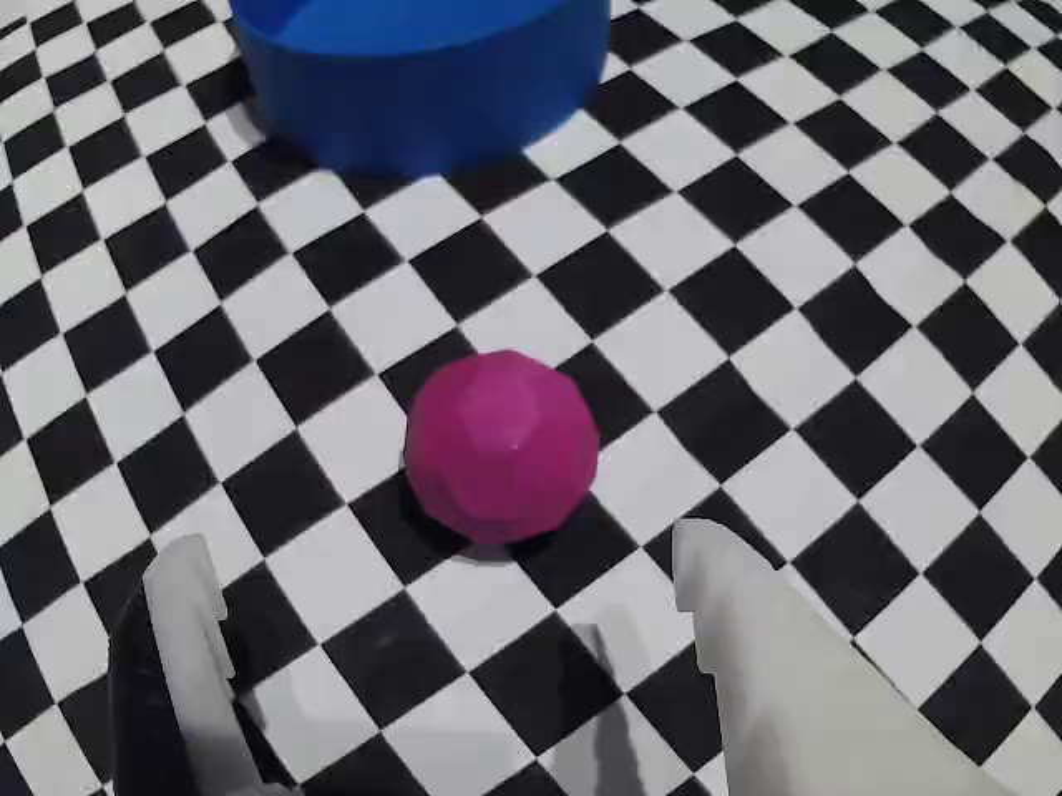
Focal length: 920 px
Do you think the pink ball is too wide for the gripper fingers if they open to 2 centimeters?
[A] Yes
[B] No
A
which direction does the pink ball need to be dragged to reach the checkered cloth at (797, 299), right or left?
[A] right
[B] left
A
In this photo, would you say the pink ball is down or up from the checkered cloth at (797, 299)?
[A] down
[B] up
A
